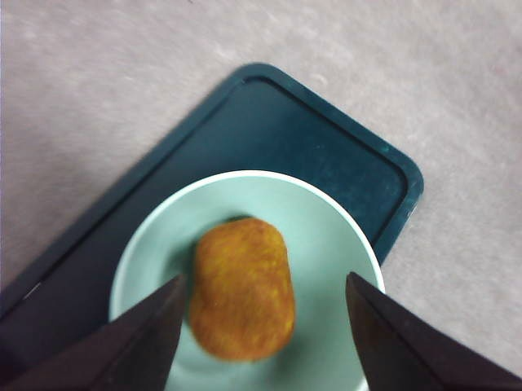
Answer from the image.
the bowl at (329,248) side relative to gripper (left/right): right
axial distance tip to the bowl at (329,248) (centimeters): 7.3
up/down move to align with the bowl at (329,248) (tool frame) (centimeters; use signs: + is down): 2.6
